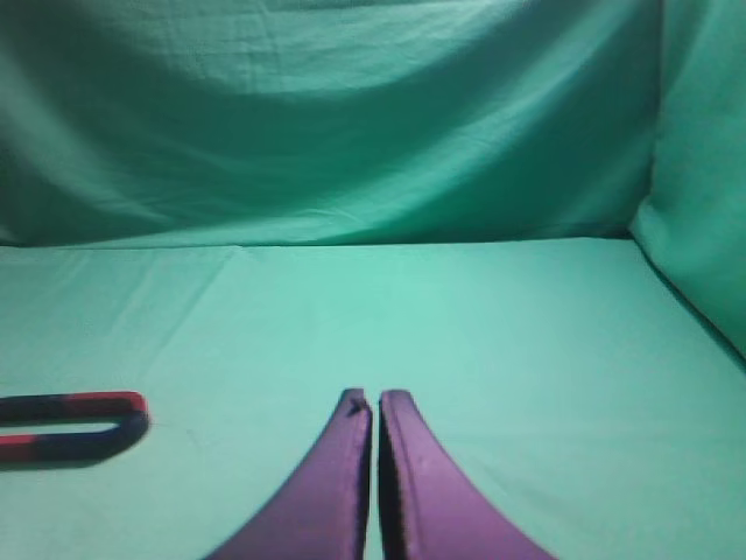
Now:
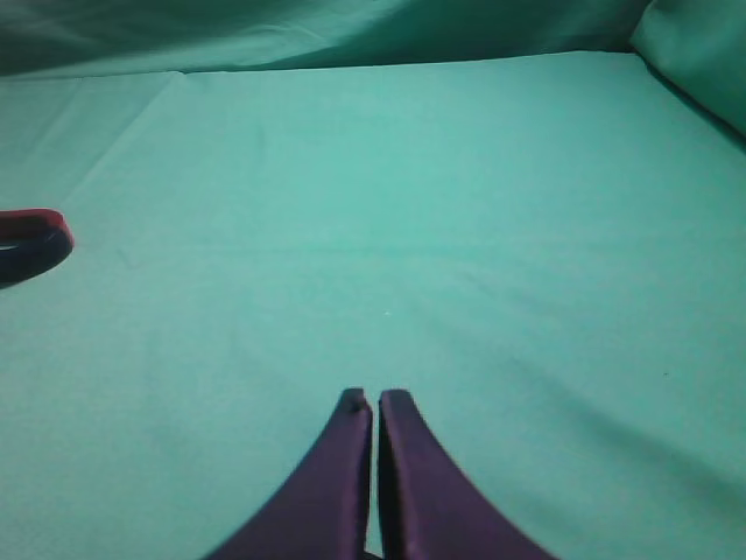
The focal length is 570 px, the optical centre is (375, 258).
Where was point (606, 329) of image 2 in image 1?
[605, 532]
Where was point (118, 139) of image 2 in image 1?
[187, 314]
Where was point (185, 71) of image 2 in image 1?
[244, 245]
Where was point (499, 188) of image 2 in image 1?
[513, 379]
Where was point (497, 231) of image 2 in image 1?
[511, 424]
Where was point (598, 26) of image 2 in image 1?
[600, 217]
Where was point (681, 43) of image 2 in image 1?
[670, 245]
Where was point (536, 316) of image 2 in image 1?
[545, 516]
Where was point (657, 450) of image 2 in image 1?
out of view
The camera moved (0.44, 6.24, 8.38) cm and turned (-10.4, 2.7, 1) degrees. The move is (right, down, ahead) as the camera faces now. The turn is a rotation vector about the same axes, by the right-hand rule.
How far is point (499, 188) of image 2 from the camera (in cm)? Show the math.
In image 1: (513, 379)
Lens distortion: small
Corrected for the turn = (513, 379) rotated by (10.4, -2.7, -1) degrees = (483, 271)
Shift in y = 271 - 188 = 83 px
Pixels from centre = 271 - 258 = 13 px
Depth = (focal length * move down - pixels from centre * move ahead) / shift = (570 * 6.24 - 13 * 8.38) / 83 = (3556.8 - 108.94) / 83 = 3447.86 / 83 = 41.5 cm
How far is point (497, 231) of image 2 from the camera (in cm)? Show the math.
In image 1: (511, 424)
Lens distortion: small
Corrected for the turn = (511, 424) rotated by (10.4, -2.7, -1) degrees = (481, 313)
Shift in y = 313 - 231 = 82 px
Pixels from centre = 313 - 258 = 55 px
Depth = (focal length * move down - pixels from centre * move ahead) / shift = (570 * 6.24 - 55 * 8.38) / 82 = (3556.8 - 460.9) / 82 = 3095.9 / 82 = 37.8 cm
